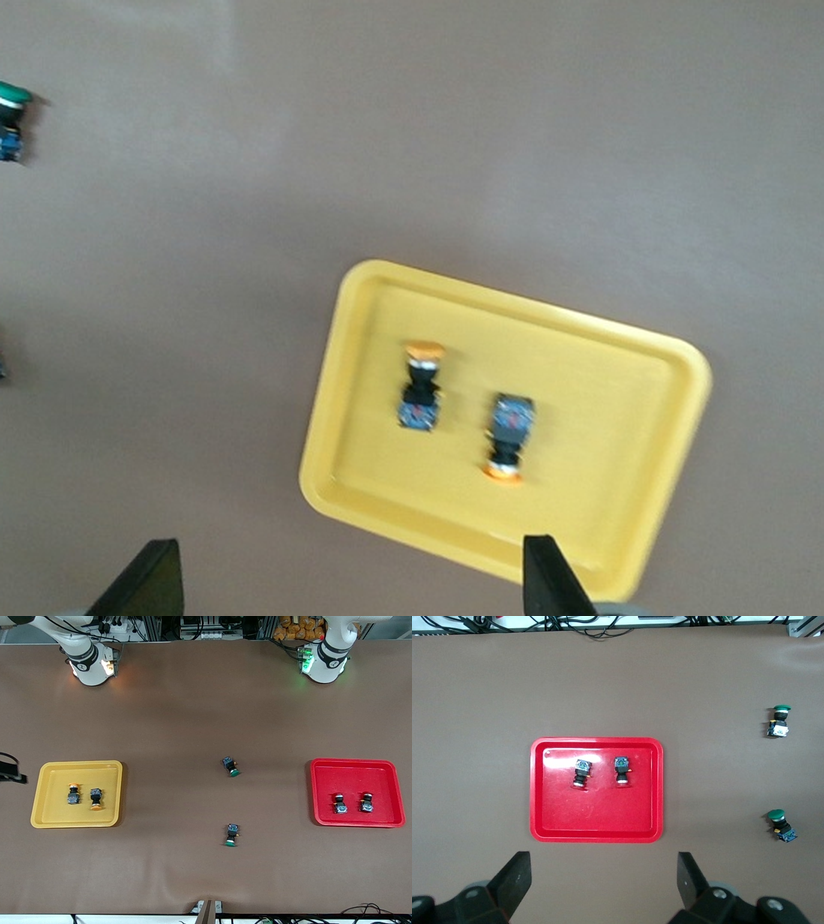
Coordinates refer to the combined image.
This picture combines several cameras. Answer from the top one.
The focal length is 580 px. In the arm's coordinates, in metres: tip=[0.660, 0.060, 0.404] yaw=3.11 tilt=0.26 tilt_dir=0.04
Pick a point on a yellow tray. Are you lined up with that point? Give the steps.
Yellow tray: at (627, 423)
Going straight down, the gripper lands at: (485, 340)
Gap right in the picture ≈ 0.130 m
Gap up in the picture ≈ -0.074 m
Picture right, in the arm's axes = (cos(yaw), sin(yaw)) = (cos(3.11), sin(3.11)) = (-1.000, 0.032)
Picture up, in the arm's axes = (-sin(yaw), cos(yaw)) = (-0.032, -1.000)
Move = gap right · picture right + gap up · picture up = 0.130 · (-1.000, 0.032) + (-0.074) · (-0.032, -1.000) = (-0.128, 0.078) m
Target = tip + move = (0.660, 0.060) + (-0.128, 0.078) = (0.532, 0.138) m
Length of the move = √((-0.128)² + 0.078²) = 0.150 m
Lined up (within 0.02 m)? 0.150 ≥ 0.02, so no
